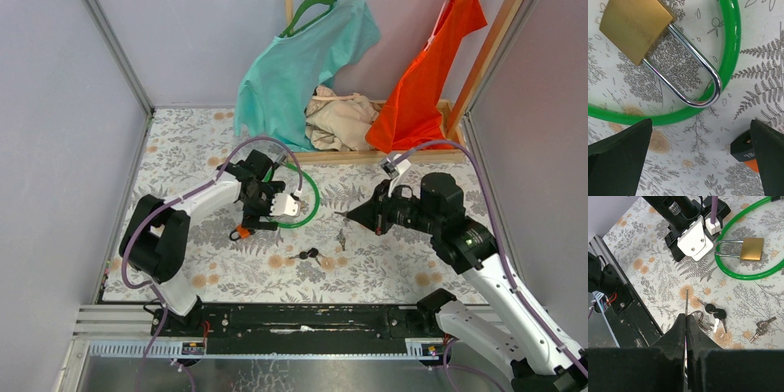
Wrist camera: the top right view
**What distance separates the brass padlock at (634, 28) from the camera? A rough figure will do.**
14 cm.

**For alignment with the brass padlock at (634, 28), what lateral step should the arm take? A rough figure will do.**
Left: 5 cm.

